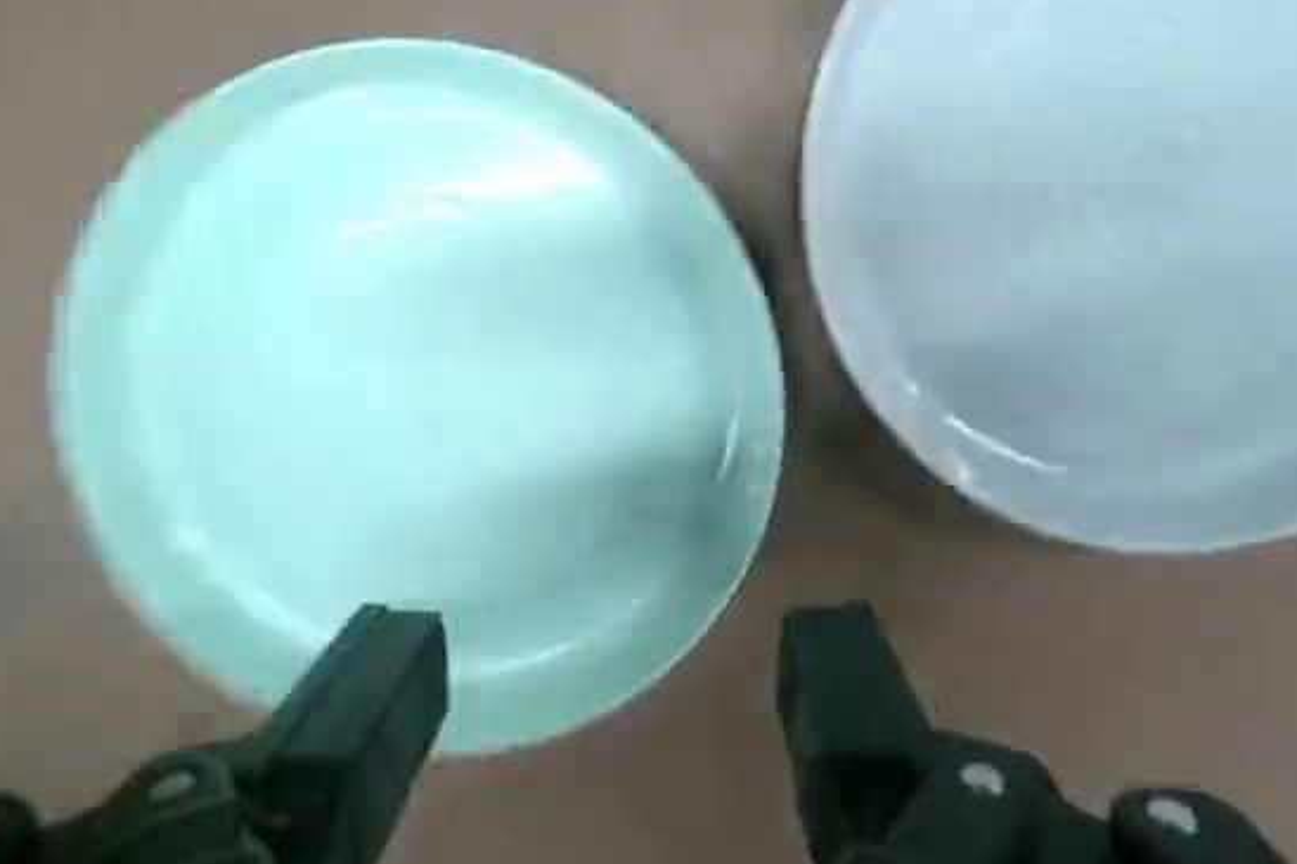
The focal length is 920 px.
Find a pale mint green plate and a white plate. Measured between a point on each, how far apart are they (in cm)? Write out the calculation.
Pale mint green plate: pixel (415, 334), depth ≈ 24.7 cm
White plate: pixel (1113, 169), depth ≈ 23.2 cm
Gap in the image plane ≈ 18.6 cm
Depth gap = 24.7 - 23.2 = 1.5 cm
Straight-line distance = sqrt(gap in the image plane^2 + depth gap^2) = sqrt(18.6^2 + 1.5^2) = 18.7 cm
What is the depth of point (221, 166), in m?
0.23
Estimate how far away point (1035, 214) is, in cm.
23.4
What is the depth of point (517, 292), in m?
0.24
